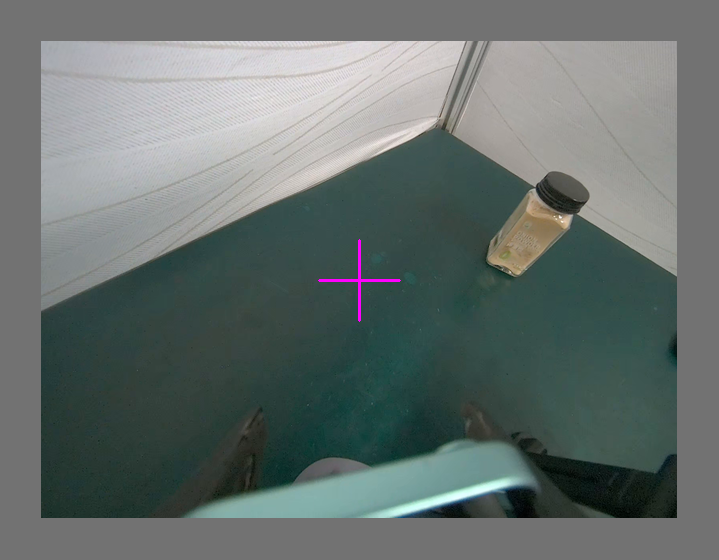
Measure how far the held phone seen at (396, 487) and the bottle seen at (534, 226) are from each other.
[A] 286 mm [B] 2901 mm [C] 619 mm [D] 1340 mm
[A] 286 mm
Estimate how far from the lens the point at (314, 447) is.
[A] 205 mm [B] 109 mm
[A] 205 mm
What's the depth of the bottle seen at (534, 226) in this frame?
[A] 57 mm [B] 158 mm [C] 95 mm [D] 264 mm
[D] 264 mm
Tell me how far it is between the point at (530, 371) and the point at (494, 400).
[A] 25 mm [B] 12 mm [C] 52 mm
[C] 52 mm
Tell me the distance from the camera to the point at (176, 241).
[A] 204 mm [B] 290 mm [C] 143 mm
[B] 290 mm
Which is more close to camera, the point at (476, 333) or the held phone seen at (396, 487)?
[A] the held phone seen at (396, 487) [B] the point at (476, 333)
[A] the held phone seen at (396, 487)
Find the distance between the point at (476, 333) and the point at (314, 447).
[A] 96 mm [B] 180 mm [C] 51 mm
[B] 180 mm
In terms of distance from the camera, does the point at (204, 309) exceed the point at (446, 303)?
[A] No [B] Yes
[A] No
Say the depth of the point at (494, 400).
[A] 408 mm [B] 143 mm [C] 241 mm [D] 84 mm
[C] 241 mm
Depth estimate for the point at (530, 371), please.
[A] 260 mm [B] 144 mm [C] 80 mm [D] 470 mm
[A] 260 mm
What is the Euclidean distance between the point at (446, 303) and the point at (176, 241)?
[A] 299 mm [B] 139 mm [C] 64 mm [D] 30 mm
[A] 299 mm
